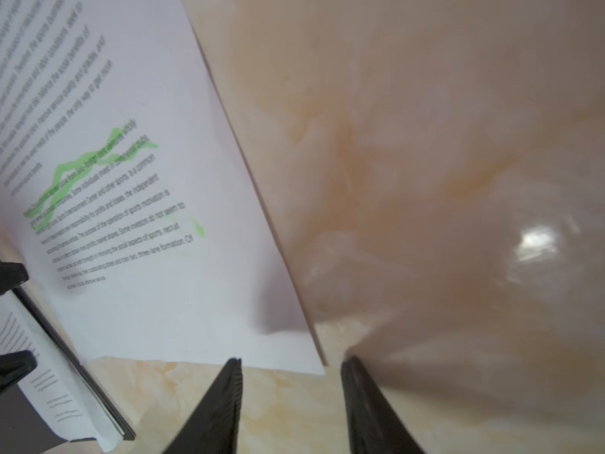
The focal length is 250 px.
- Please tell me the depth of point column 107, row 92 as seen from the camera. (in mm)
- The depth is 84 millimeters.
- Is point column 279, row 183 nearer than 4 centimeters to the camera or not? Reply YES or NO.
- NO
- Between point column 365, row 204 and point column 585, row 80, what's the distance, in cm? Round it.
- About 4 centimeters apart.
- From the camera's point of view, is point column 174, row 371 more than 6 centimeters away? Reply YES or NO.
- YES
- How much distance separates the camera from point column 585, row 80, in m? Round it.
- Looks like 0.04 meters.
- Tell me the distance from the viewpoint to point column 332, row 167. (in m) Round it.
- I'd say 0.06 meters.
